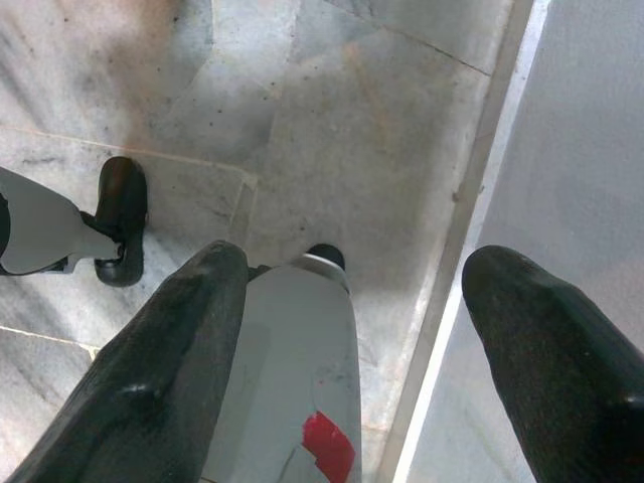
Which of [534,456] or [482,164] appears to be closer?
[534,456]

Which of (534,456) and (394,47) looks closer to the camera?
(534,456)

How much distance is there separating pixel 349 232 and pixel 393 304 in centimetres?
13.0

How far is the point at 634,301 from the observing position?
23.8 centimetres

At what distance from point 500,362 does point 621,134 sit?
282 millimetres

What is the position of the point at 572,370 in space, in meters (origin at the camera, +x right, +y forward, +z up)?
(0.038, 0.062, -0.021)

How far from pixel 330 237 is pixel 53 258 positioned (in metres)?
0.35

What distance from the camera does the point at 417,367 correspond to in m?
0.60

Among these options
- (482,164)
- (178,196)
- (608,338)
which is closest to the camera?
(608,338)

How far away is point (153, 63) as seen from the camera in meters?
0.61

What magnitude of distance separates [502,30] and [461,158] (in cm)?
18.0

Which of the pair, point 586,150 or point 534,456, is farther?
point 586,150

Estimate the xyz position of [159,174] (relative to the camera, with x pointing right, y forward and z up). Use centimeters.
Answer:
(-25.3, 62.7, 9.3)

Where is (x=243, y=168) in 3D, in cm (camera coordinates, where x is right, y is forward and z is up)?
(-12.1, 61.6, 10.0)

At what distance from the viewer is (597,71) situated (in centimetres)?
32.9

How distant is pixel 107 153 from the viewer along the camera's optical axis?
24.73 inches

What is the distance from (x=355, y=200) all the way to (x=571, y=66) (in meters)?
0.31

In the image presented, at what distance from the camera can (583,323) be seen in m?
0.07

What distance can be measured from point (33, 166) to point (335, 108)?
1.593ft

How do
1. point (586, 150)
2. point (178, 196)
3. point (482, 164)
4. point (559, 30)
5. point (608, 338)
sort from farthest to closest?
point (178, 196) > point (482, 164) > point (559, 30) > point (586, 150) > point (608, 338)

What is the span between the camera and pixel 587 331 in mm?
63

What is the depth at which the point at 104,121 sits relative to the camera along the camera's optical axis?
0.62 meters

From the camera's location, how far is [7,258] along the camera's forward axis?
0.33 meters
